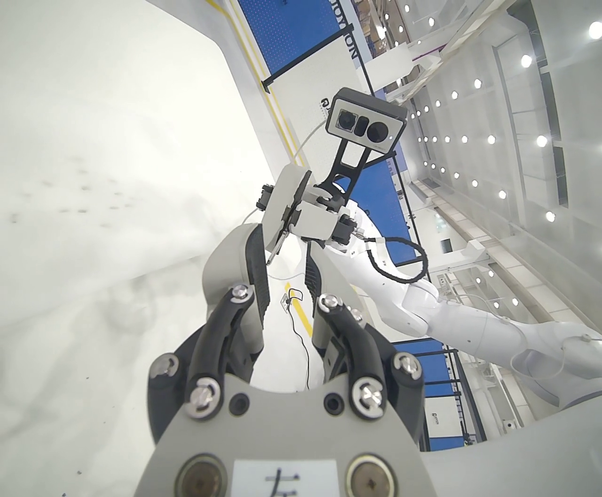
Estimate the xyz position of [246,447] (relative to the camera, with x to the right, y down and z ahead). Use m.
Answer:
(-0.011, 0.049, 0.053)

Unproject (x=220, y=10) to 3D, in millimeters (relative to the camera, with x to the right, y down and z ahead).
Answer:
(-747, -2464, 2148)

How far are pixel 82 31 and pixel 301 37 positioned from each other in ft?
9.745

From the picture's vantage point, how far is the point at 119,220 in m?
0.234

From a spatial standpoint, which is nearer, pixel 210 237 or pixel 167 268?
pixel 167 268

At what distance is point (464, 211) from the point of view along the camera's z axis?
7.993 m

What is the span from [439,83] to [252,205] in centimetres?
1095.7

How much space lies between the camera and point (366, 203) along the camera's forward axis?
3.067 m

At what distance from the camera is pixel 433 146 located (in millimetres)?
8647

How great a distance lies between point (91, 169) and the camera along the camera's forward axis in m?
0.218

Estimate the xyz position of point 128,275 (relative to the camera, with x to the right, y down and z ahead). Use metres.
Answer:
(-0.172, 0.027, 0.231)

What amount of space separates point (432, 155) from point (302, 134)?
27.470 feet

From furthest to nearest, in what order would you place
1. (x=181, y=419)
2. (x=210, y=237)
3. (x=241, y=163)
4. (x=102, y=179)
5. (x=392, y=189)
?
(x=392, y=189) > (x=241, y=163) > (x=210, y=237) > (x=102, y=179) > (x=181, y=419)

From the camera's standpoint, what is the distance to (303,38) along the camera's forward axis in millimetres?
2345

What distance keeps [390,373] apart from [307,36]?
10.697ft

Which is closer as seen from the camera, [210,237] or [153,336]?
[153,336]

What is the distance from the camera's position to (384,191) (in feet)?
9.578

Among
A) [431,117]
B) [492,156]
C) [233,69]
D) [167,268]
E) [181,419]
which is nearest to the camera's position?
[181,419]

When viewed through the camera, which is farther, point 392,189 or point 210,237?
point 392,189

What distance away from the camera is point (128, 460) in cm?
18.9

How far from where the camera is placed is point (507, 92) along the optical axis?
6017 mm

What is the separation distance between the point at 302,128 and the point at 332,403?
317.3 centimetres

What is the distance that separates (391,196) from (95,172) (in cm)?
315.3
